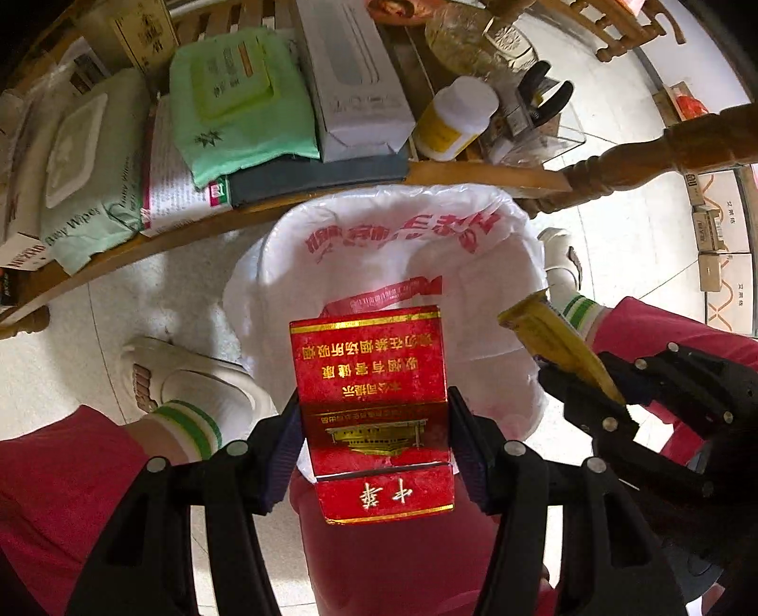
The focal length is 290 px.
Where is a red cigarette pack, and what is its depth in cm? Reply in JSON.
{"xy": [372, 379], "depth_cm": 10.0}
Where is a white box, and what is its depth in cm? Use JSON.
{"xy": [356, 81], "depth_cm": 15.6}
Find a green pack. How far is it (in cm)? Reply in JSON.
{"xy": [237, 100], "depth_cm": 14.3}
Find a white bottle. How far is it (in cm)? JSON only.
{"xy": [455, 119], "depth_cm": 17.4}
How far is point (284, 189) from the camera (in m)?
0.199
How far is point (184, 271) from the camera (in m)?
0.348
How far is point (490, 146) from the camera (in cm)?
23.5
